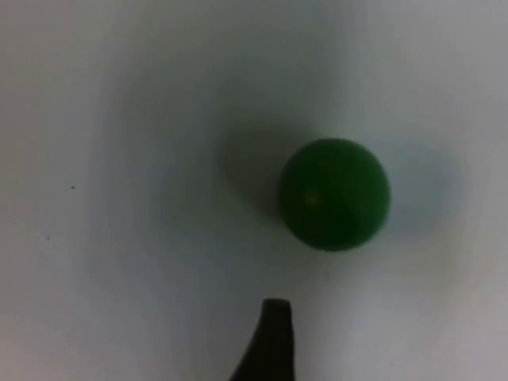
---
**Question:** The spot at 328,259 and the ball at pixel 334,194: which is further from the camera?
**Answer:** The spot at 328,259.

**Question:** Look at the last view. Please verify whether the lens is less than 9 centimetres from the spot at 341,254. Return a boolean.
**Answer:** False

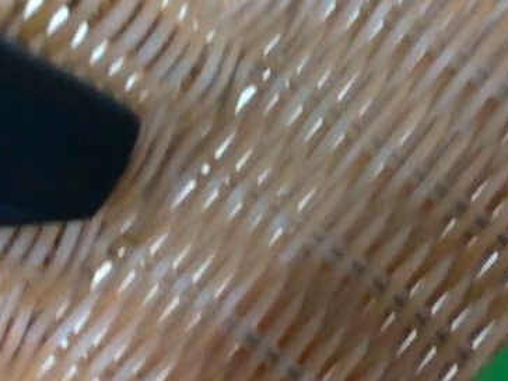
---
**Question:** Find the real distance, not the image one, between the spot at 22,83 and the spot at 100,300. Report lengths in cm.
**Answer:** 5.6 centimetres.

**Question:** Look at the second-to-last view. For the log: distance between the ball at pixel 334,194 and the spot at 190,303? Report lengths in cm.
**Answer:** 8.6 centimetres.

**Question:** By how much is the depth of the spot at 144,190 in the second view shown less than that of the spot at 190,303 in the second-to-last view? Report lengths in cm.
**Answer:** 3.6 centimetres.

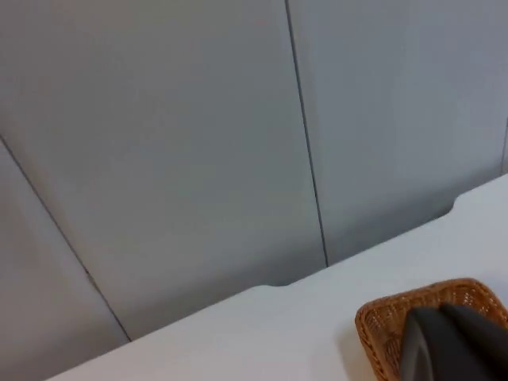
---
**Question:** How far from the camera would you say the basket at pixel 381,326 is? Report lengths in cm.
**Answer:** 70.9 centimetres.

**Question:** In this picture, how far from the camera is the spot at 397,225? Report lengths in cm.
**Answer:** 96.9 centimetres.

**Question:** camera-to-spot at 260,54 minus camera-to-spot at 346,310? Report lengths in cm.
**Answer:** -14.1 centimetres.

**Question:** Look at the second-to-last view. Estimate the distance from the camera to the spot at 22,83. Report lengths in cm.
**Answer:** 13.9 centimetres.

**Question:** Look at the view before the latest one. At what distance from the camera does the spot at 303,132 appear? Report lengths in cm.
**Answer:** 17.9 centimetres.

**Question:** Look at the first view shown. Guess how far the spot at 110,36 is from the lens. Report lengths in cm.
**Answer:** 21.5 centimetres.

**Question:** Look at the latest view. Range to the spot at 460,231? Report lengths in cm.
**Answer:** 86.9 centimetres.

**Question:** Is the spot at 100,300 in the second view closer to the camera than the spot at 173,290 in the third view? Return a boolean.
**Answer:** True

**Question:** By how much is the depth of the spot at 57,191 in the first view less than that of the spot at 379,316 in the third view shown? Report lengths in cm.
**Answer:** 49.0 centimetres.

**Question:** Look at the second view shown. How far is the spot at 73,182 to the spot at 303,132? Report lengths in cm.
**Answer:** 5.0 centimetres.

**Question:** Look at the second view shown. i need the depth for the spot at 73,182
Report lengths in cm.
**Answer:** 15.8 centimetres.

